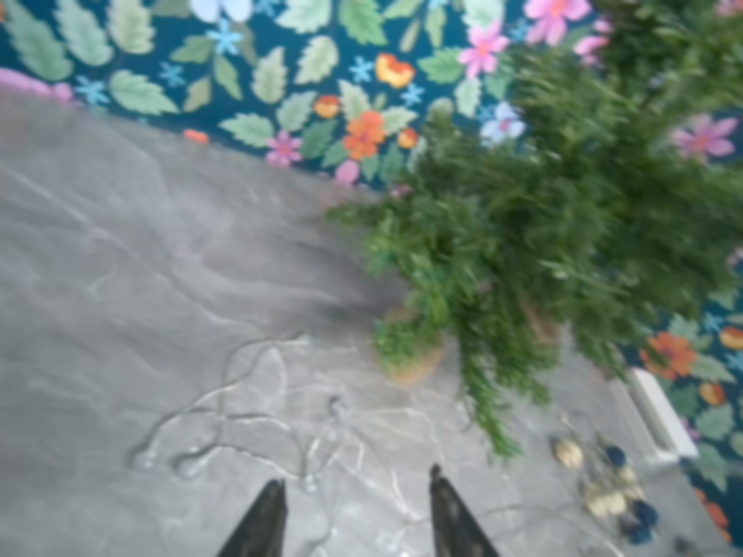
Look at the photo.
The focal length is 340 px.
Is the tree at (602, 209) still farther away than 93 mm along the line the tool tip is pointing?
yes
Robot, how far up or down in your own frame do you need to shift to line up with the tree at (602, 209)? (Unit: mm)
Estimate: 40 mm up.
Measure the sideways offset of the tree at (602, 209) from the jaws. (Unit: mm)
I'd say 157 mm right.
